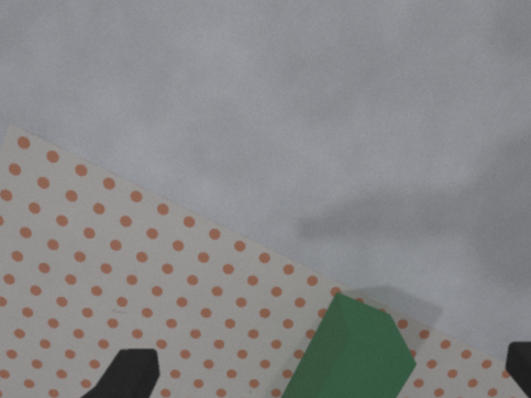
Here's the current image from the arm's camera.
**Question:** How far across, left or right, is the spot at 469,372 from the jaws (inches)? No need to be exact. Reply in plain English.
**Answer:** For the fingers to line up with the spot at 469,372, the hand should shift 3 in right.

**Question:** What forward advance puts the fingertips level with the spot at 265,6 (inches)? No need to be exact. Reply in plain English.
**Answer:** In the gripper's forward direction, the gap from the tips to the spot at 265,6 measures 4 in.

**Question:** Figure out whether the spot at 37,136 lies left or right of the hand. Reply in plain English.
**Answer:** Relative to my fingers, the spot at 37,136 is on my left.

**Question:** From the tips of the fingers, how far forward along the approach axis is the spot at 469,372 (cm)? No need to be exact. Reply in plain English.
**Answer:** The approach depth from the fingertips to the spot at 469,372 is about 9 cm.

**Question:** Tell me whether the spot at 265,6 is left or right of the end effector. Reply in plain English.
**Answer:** Relative to the gripper, the spot at 265,6 is on the left.

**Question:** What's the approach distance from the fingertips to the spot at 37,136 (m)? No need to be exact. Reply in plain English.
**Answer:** The spot at 37,136 lies ahead of the gripper tips, along the gripper axis, by 0.09 m.

